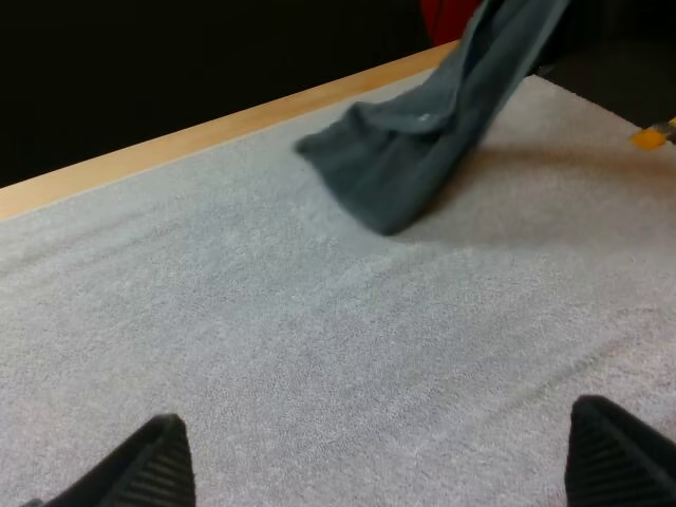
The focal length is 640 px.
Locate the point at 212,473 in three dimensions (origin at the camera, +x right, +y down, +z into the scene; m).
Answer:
(-0.081, 0.121, 0.375)

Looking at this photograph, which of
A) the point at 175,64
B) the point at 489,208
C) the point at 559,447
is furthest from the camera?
the point at 175,64

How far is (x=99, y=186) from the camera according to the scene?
22.24 inches

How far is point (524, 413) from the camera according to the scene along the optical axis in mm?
407

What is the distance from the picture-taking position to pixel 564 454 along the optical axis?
0.385 m

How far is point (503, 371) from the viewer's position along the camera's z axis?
43.1 centimetres

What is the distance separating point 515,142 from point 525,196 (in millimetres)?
92

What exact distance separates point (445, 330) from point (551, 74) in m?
0.436

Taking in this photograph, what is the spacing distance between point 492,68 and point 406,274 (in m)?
0.184

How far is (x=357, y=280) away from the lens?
49.3cm

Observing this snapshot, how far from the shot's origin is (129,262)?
0.499 m

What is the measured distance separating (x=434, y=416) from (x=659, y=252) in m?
0.250

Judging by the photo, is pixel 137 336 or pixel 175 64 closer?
pixel 137 336

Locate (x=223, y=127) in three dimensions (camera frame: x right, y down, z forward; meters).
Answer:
(-0.130, -0.139, 0.650)

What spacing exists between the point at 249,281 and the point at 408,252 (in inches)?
5.04

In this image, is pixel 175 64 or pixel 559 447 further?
pixel 175 64

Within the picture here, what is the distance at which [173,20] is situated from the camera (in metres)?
0.797

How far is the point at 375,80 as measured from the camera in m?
0.744

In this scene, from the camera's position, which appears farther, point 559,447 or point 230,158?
point 230,158

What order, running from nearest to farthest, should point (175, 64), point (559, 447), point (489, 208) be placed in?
point (559, 447) < point (489, 208) < point (175, 64)

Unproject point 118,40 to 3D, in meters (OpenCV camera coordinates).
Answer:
(-0.278, -0.268, 0.773)

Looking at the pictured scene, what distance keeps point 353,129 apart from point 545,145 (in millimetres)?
191

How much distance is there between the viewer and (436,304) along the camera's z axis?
477 mm
